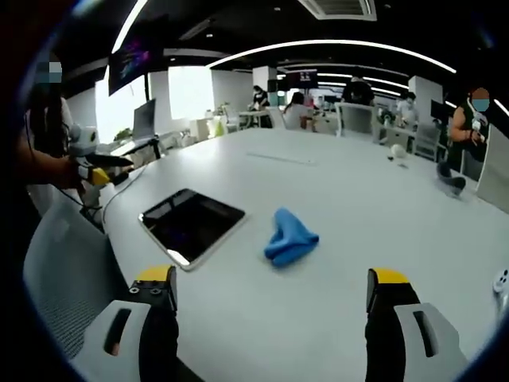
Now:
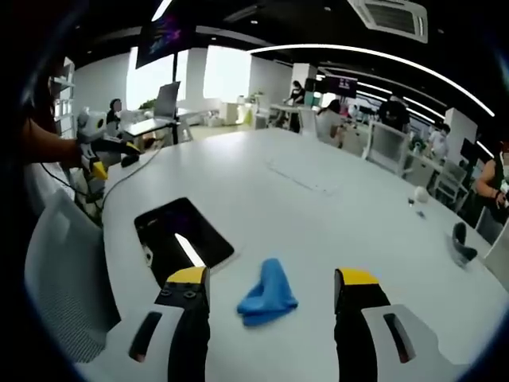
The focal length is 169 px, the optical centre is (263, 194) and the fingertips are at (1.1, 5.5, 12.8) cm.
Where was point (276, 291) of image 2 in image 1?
[295, 229]
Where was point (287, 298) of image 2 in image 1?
[307, 234]
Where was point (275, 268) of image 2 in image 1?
[287, 214]
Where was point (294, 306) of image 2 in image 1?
[316, 240]
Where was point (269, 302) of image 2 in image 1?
[292, 237]
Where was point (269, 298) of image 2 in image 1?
[291, 235]
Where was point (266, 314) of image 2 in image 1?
[293, 249]
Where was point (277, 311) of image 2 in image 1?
[302, 245]
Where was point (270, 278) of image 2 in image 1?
[286, 222]
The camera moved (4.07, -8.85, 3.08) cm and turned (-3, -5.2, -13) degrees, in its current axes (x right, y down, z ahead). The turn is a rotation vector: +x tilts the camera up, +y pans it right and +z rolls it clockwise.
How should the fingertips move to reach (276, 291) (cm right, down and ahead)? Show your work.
Same point in image 1: (295, 229)
Lens distortion: too large to triangulate
Estimated depth ≈ 21.6 cm
Right of the camera ≈ 1.8 cm
Down from the camera ≈ 14.1 cm
Offset = (right, down, depth) - fingertips = (1.8, 14.1, 21.6) - (1.1, 5.5, 12.8) = (0.7, 8.6, 8.8) cm
Between the fingers? no
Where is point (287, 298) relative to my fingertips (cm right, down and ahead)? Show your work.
Same point in image 1: (307, 234)
Lens distortion: too large to triangulate
Estimated depth ≈ 21.5 cm
Right of the camera ≈ 3.6 cm
Down from the camera ≈ 15.4 cm
Offset = (right, down, depth) - fingertips = (3.6, 15.4, 21.5) - (1.1, 5.5, 12.8) = (2.5, 9.9, 8.7) cm
Between the fingers? no
